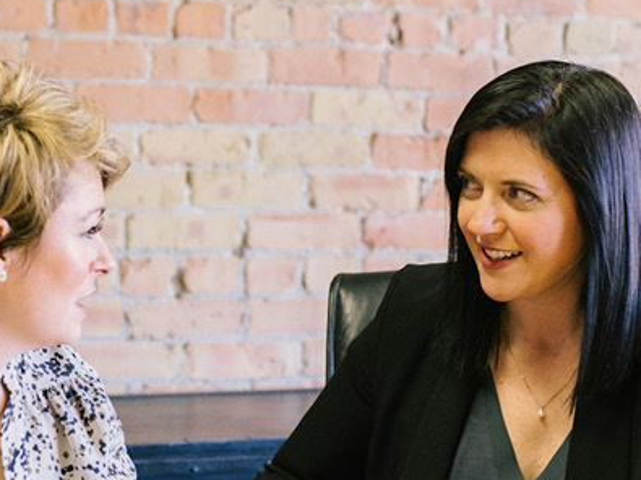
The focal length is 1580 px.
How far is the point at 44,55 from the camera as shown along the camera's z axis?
8.76 ft

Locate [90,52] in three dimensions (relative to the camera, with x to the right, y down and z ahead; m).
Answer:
(-0.39, -0.32, 2.69)

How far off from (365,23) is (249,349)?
2.05ft

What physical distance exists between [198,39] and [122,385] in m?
0.62

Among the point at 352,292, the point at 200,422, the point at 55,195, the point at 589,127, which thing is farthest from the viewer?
the point at 200,422

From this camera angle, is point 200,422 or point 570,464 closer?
point 570,464

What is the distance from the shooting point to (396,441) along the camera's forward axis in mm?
1904

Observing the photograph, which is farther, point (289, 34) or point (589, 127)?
point (289, 34)

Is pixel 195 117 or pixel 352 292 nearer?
pixel 352 292

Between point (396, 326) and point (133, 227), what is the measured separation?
908 mm

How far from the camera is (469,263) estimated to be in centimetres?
190

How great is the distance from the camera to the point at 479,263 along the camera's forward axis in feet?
5.99

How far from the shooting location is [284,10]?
2.83 meters

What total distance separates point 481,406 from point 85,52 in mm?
1121

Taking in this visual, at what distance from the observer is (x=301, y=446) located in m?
1.93

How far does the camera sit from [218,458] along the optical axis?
2.35 m

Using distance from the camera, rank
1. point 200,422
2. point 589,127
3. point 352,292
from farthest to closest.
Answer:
point 200,422 > point 352,292 > point 589,127

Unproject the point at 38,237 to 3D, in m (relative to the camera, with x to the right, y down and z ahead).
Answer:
(-0.25, 0.00, 1.39)

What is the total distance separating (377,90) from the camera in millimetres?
2908

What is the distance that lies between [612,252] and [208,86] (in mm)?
1164

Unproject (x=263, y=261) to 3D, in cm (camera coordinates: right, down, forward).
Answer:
(-10, 4, 285)

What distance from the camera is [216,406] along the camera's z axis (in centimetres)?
269

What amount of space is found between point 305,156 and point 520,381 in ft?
3.46
